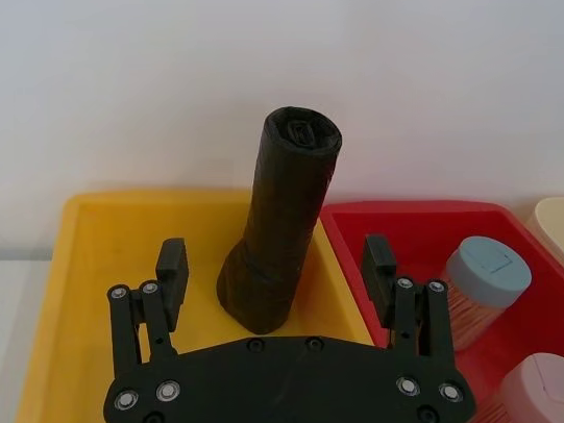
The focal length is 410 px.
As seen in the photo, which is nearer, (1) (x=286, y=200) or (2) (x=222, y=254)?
(1) (x=286, y=200)

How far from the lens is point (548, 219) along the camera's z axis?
0.407 m

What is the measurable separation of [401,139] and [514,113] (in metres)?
0.097

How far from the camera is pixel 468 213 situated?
1.272 ft

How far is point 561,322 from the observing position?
0.336 m

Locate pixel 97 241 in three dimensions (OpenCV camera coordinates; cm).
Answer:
(-15.2, 2.4, 32.9)

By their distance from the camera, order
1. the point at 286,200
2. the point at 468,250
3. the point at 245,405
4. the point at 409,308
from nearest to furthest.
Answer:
the point at 245,405 → the point at 409,308 → the point at 286,200 → the point at 468,250

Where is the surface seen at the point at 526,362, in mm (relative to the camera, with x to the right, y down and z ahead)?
(142, 88, 243)

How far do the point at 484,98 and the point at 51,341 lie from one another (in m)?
0.360

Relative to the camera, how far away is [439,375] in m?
0.113

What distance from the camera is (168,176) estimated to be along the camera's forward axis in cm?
34.2

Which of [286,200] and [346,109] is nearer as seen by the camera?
[286,200]

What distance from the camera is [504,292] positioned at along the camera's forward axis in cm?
29.6

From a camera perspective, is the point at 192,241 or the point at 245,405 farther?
the point at 192,241

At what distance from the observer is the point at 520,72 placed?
1.084ft

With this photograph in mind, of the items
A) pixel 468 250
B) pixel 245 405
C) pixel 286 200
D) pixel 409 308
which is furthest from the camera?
pixel 468 250

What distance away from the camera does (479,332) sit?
334 mm

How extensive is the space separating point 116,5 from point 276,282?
0.688 feet

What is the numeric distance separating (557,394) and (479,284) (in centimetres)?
8.8

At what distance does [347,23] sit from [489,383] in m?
0.296

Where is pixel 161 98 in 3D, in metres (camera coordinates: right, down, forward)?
(-0.089, -0.084, 0.299)

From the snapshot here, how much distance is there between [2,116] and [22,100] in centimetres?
2.1

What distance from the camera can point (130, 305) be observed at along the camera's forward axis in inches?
5.72
